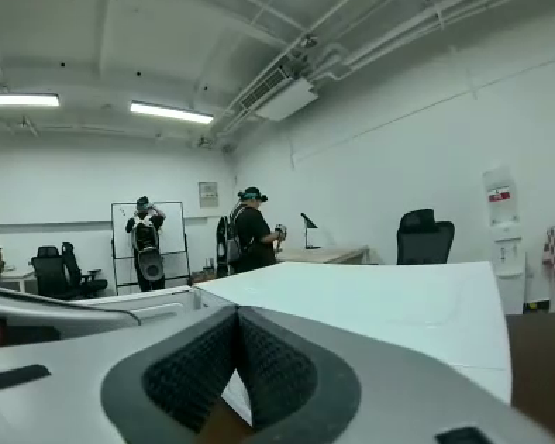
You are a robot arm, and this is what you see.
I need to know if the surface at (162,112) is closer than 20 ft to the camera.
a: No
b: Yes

b

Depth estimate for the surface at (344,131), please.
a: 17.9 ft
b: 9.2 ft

b

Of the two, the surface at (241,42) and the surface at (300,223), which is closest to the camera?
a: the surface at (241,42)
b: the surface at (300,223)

a

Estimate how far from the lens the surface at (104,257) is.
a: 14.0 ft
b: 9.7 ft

b

